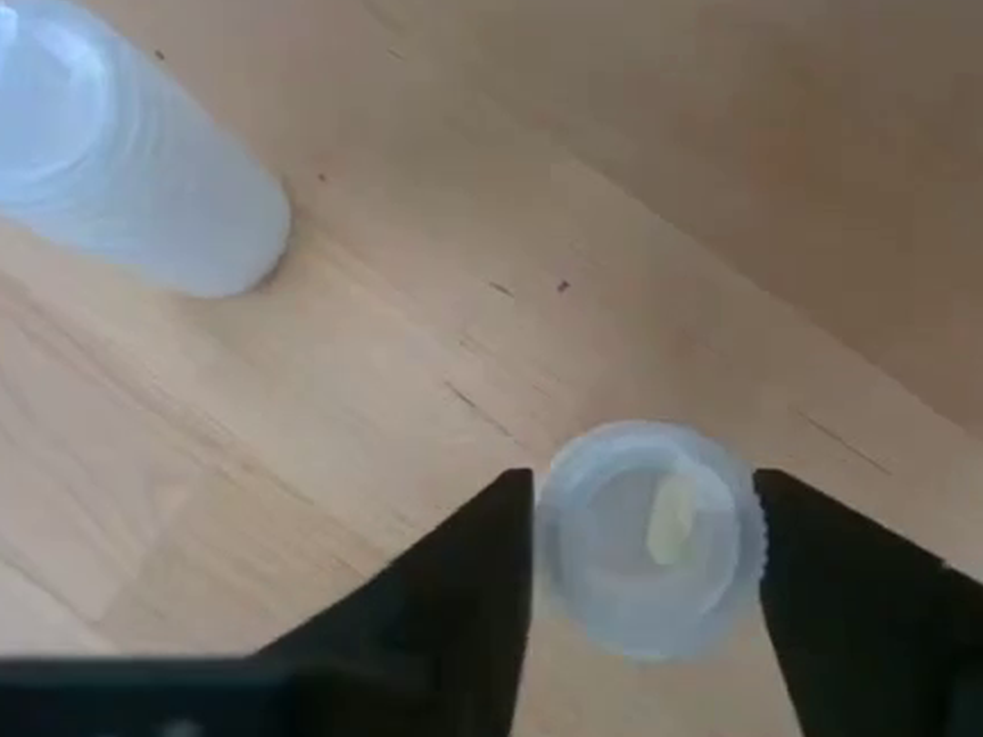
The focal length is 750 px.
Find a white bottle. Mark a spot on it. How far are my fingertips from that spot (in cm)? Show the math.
Where the fingertips would meet: pixel (656, 498), depth ≈ 10.9 cm
White bottle: pixel (58, 130), depth ≈ 10.3 cm
Forward = object depth − fingertip depth = 10.3 − 10.9 = -0.6 cm
Right of the fingertips ≈ -8.4 cm
Down from the fingertips ≈ -5.2 cm
Total distance = √(forward² + right² + down²) = √((-0.6)² + (-8.4)² + (-5.2)²) = 9.9 cm
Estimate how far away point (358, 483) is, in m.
0.158
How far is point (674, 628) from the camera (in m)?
0.098
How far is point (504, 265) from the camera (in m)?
0.163
